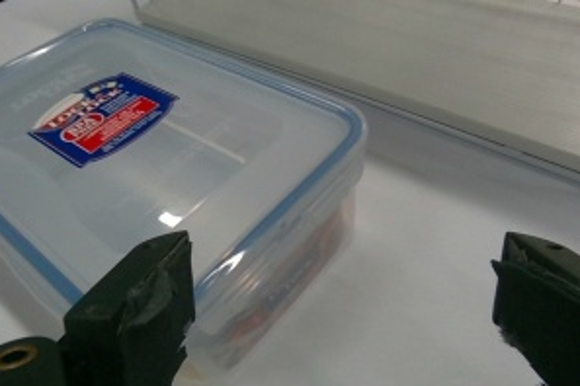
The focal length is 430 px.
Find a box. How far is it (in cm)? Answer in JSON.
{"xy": [125, 139], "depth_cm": 16.8}
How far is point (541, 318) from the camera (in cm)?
8.1
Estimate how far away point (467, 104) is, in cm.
24.9
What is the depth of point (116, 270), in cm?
7.9
